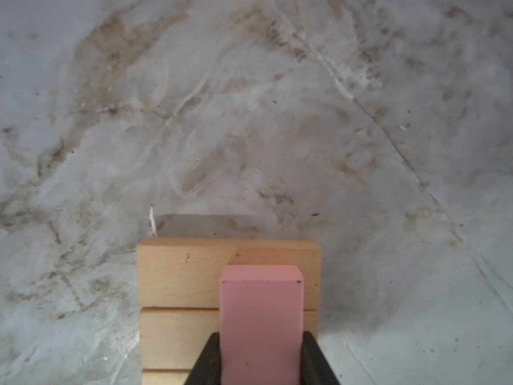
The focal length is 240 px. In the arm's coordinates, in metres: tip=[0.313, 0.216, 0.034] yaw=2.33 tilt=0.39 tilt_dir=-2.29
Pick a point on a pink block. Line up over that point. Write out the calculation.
Pink block: at (260, 291)
Going straight down, the gripper lands at: (258, 344)
Offset right in the image ~ 0.001 m
Offset up in the image ~ 0.025 m
Image right, in the arm's axes = (cos(yaw), sin(yaw)) = (cos(2.33), sin(2.33)) = (-0.688, 0.725)
Image up, in the arm's axes = (-sin(yaw), cos(yaw)) = (-0.725, -0.688)
Move = offset right * image right + offset up * image up = 0.001 * (-0.688, 0.725) + 0.025 * (-0.725, -0.688) = (-0.019, -0.016) m
Goal = tip + move = (0.313, 0.216) + (-0.019, -0.016) = (0.294, 0.200) m
Distance to move = sqrt((-0.019)**2 + (-0.016)**2) = 0.025 m
Lined up already (within 0.02 m)? 0.025 >= 0.02, so no
